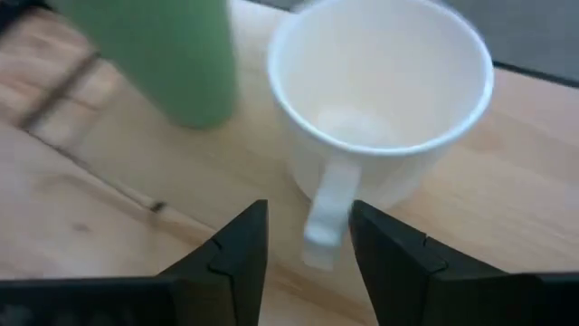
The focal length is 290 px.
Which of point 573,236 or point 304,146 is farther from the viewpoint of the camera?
point 573,236

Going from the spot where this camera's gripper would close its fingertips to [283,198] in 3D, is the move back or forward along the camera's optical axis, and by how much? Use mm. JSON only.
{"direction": "forward", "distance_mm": 77}

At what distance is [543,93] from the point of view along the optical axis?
0.682 feet

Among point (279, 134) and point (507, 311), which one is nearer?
point (507, 311)

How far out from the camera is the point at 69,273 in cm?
32.0

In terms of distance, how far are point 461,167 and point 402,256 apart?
5.71 inches

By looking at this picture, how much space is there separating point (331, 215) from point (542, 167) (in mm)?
166

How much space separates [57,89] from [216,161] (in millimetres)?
401

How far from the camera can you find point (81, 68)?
45.7cm

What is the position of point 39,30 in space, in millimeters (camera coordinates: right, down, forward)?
(-429, -228, 501)

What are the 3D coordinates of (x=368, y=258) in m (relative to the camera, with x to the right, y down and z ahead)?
(0.025, 0.030, 0.091)

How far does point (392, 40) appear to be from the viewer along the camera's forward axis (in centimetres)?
14.4

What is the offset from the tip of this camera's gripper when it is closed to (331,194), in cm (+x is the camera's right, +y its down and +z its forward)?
(0.6, -0.6, 0.4)

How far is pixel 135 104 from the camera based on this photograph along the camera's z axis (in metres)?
0.226

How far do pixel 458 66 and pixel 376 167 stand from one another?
0.060 metres

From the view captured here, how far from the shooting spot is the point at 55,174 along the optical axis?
0.375 m

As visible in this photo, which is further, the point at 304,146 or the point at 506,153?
the point at 506,153

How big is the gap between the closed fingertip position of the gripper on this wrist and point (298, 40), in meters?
0.078

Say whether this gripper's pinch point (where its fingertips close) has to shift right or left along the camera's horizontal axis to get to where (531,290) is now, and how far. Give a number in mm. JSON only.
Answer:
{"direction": "right", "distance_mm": 23}

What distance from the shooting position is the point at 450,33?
0.413 ft

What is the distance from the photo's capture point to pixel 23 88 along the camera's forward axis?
444 mm

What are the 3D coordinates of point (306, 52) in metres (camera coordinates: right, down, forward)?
(0.008, -0.053, 0.141)

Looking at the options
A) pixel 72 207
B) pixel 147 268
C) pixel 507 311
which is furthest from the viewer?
pixel 72 207

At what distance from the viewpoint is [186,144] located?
0.682 ft

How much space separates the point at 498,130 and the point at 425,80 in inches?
3.66

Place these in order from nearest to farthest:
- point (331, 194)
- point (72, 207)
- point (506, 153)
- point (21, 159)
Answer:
point (331, 194)
point (506, 153)
point (72, 207)
point (21, 159)

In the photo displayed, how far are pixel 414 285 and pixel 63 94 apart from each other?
1.753ft
